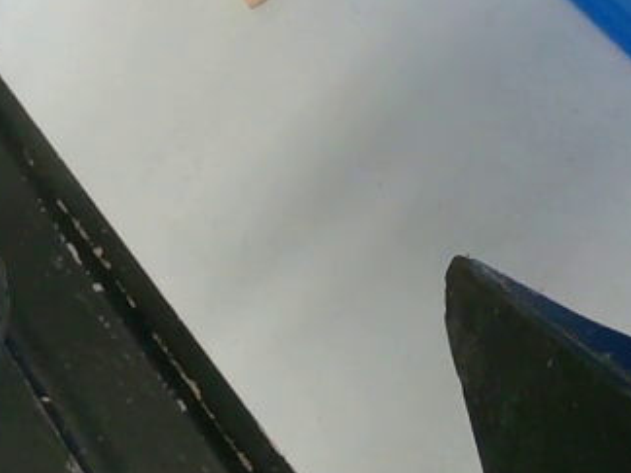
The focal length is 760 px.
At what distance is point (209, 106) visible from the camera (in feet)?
1.30

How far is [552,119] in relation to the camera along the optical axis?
1.150 ft

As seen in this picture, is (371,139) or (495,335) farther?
(371,139)

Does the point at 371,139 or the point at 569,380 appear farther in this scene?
the point at 371,139

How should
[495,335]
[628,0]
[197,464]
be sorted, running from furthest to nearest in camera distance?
[197,464] → [628,0] → [495,335]

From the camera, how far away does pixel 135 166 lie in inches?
15.80

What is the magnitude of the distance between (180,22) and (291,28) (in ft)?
0.21

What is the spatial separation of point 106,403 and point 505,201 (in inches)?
8.45

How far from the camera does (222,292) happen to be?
1.231 ft

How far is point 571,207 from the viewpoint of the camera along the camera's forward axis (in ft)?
1.12

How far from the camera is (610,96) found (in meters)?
0.35

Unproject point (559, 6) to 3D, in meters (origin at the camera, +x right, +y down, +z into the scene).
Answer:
(0.112, -0.106, 0.359)

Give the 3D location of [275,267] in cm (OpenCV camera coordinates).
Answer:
(-2.0, 1.5, 37.1)

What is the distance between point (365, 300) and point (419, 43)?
0.418ft

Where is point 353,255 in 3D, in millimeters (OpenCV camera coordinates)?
(17, 9, 362)

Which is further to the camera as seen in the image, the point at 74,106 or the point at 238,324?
the point at 74,106

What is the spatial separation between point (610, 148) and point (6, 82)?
330mm

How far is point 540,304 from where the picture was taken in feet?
0.39

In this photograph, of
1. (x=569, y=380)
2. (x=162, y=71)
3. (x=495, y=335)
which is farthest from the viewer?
(x=162, y=71)

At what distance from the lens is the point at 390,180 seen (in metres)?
0.36

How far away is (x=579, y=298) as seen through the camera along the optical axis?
334 mm

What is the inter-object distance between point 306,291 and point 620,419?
10.96 inches

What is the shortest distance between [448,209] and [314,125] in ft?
0.26
